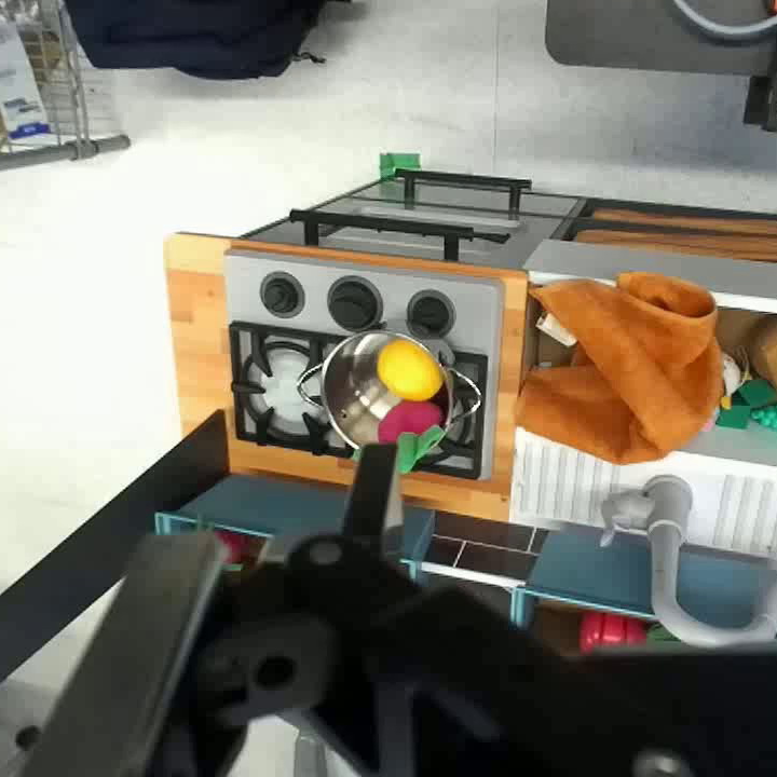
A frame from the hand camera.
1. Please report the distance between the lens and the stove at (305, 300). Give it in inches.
31.5
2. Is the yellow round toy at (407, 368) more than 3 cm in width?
yes
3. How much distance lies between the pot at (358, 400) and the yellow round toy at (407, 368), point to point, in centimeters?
8.5
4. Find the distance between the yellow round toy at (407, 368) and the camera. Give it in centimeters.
71.6
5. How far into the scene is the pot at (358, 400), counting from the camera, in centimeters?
77.4
